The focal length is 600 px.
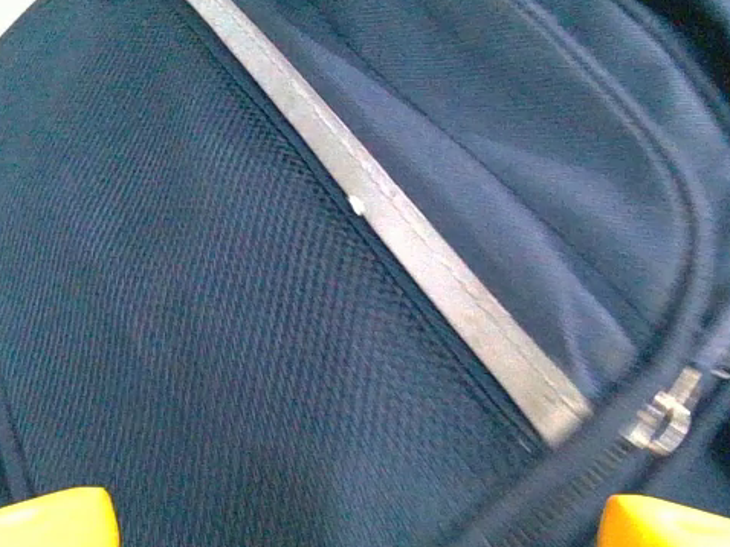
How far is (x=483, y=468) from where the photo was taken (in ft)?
0.359

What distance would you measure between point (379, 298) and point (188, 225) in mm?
54

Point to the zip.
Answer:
[662,424]

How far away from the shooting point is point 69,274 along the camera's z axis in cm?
15.8

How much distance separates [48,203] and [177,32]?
0.062 metres

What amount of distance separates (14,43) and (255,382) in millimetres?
169

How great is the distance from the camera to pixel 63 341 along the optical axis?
0.496 feet

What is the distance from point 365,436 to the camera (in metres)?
0.118

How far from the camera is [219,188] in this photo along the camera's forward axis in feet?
0.489

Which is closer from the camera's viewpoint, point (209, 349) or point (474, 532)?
point (474, 532)

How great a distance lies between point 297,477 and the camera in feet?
0.392

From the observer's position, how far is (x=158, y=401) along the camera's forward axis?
136 mm

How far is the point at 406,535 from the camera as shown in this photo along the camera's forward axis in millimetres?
109

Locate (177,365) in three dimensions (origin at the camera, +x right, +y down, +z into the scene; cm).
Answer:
(-4.3, 2.1, 13.7)

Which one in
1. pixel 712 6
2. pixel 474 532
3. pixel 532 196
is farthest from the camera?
pixel 712 6

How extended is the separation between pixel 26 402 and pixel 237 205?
73 mm

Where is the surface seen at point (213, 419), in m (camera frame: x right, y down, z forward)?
(-0.033, 0.032, 0.130)
